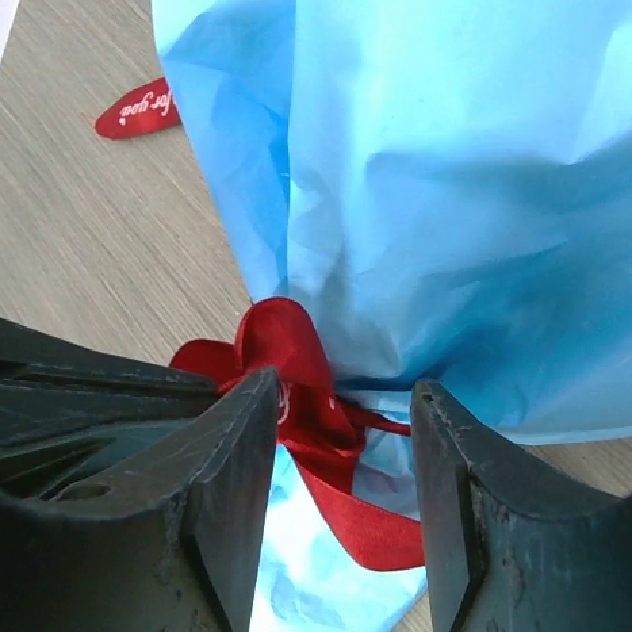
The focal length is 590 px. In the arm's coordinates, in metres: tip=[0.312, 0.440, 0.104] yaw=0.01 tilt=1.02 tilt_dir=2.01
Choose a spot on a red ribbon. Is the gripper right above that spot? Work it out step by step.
Red ribbon: at (324, 424)
Going straight down, the gripper lands at: (386, 378)
Error right in the picture ~ -0.017 m
Error up in the picture ~ -0.015 m
Picture right, in the arm's axes = (cos(yaw), sin(yaw)) = (cos(0.01), sin(0.01)) = (1.000, 0.010)
Picture up, in the arm's axes = (-sin(yaw), cos(yaw)) = (-0.010, 1.000)
Move = error right * picture right + error up * picture up = -0.017 * (1.000, 0.010) + (-0.015) * (-0.010, 1.000) = (-0.017, -0.015) m
Target = tip + move = (0.312, 0.440) + (-0.017, -0.015) = (0.295, 0.425) m
Distance to move = sqrt((-0.017)**2 + (-0.015)**2) = 0.023 m
Lined up (within 0.02 m)? 0.023 >= 0.02, so no
